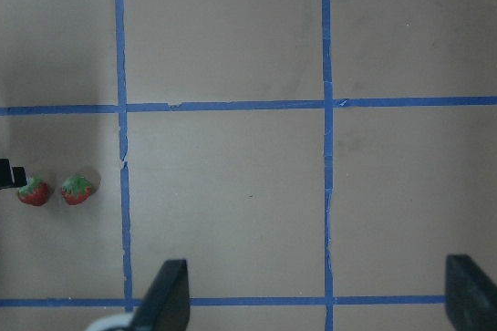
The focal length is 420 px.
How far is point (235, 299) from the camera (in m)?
0.51
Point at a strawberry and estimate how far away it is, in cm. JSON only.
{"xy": [35, 194], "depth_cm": 48.3}
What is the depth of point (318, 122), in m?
0.50
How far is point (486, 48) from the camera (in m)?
0.49
